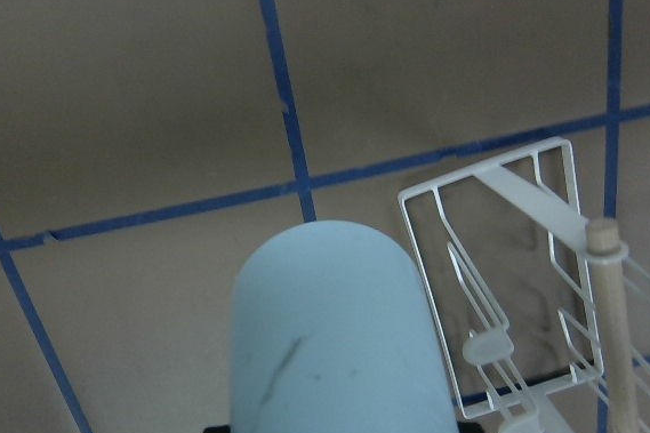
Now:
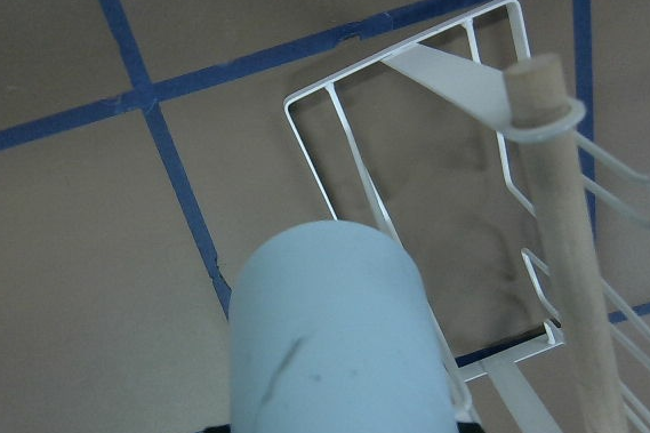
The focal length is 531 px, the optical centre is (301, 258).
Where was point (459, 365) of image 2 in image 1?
[500, 393]
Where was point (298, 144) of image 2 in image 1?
[407, 225]
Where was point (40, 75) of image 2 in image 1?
[233, 166]
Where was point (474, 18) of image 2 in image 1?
[539, 152]
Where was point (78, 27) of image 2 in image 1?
[266, 137]
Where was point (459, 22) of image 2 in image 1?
[529, 153]
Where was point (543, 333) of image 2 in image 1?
[568, 372]
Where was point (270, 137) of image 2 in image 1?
[384, 218]
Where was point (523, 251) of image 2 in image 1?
[559, 310]
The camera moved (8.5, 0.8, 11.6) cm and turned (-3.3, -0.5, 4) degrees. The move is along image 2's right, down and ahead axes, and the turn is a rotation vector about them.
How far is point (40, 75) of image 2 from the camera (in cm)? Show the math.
Same point in image 1: (233, 166)
Lens distortion: small
With the camera's turn undone = (233, 166) rotated by (3.3, 0.5, -4) degrees = (230, 139)
Shift in x = 230 − 40 = 190 px
Pixels from centre = 230 − 301 = -71 px
Depth = (focal length × move right − pixels from centre × move ahead) ÷ shift = (531 × 8.5 − (-71) × 11.6) ÷ 190 = (4513.5 − (-823.6)) ÷ 190 = 5337.1 ÷ 190 = 28.1 cm
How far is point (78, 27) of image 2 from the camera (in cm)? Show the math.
Same point in image 1: (266, 137)
Lens distortion: small
With the camera's turn undone = (266, 137) rotated by (3.3, 0.5, -4) degrees = (261, 107)
Shift in x = 261 − 78 = 183 px
Pixels from centre = 261 − 301 = -40 px
Depth = (focal length × move right − pixels from centre × move ahead) ÷ shift = (531 × 8.5 − (-40) × 11.6) ÷ 183 = (4513.5 − (-464)) ÷ 183 = 4977.5 ÷ 183 = 27.2 cm
